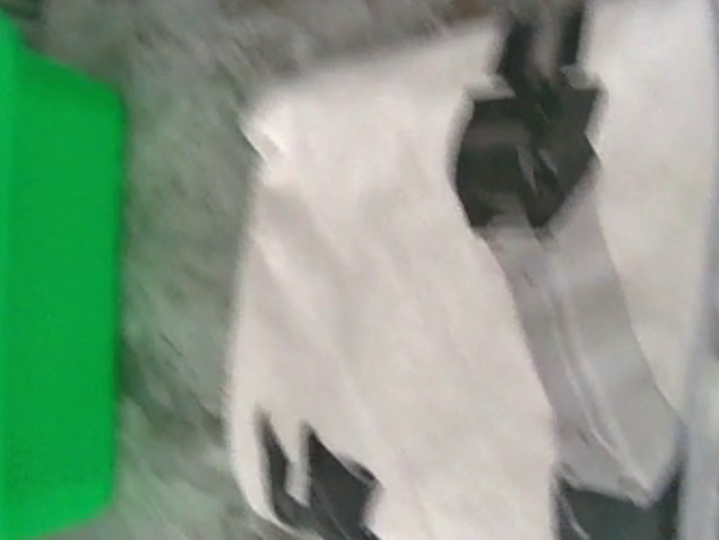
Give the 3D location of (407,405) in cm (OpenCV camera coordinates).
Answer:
(1.8, 5.1, 32.2)

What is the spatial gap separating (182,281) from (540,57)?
305 mm

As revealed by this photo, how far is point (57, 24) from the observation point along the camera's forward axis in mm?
704

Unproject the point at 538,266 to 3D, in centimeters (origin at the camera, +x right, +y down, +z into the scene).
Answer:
(6.2, -0.1, 29.2)

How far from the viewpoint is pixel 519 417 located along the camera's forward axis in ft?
0.947

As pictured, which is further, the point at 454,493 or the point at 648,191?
the point at 454,493

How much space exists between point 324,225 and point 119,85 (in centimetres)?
31.0

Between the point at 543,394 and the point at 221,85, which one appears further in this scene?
the point at 221,85

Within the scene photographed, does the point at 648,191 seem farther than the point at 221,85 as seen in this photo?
No

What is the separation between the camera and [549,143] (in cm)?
29.1

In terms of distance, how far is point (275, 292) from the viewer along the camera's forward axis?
387 millimetres

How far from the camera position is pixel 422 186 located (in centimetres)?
33.0

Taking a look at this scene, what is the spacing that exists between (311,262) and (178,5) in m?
0.265

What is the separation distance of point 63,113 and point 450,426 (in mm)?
363

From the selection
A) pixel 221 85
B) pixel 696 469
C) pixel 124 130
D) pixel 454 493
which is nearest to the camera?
pixel 696 469

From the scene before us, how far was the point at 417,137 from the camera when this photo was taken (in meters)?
0.332

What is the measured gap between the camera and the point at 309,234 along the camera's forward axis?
0.379 meters

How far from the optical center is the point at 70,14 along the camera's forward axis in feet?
2.250

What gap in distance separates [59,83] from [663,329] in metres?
0.430

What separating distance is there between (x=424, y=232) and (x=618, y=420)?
4.12 inches

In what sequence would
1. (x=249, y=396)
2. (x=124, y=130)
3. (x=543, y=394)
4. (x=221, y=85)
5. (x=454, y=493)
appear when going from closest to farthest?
(x=543, y=394) < (x=454, y=493) < (x=249, y=396) < (x=221, y=85) < (x=124, y=130)

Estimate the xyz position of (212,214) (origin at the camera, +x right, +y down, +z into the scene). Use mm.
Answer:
(-88, -33, 507)

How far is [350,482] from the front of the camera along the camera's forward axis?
33.6 cm
